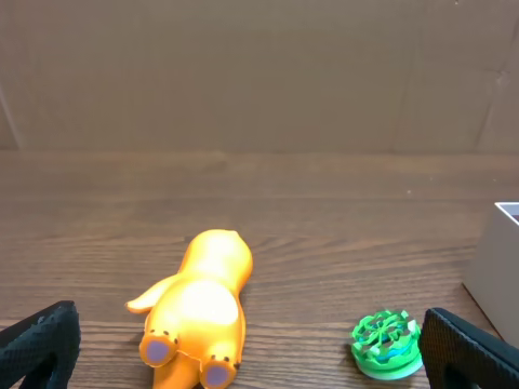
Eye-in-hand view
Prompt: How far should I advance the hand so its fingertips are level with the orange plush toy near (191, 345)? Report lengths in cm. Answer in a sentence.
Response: For the fingertips to be even with the orange plush toy near (191, 345), the arm must advance 7.8 centimetres.

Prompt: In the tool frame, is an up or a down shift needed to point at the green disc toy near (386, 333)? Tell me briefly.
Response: It's down in the gripper's frame.

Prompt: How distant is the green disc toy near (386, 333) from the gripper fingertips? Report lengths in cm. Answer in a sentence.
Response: Measured from the fingertips, the green disc toy near (386, 333) is 19.1 centimetres away.

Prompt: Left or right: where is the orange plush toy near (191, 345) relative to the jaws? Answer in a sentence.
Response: To line up with the orange plush toy near (191, 345), the gripper must shift left.

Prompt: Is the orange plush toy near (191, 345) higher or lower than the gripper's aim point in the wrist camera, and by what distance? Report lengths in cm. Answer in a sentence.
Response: Aligning the fingers with the orange plush toy near (191, 345), as seen in the wrist camera, takes a vertical move of 10.0 centimetres down.

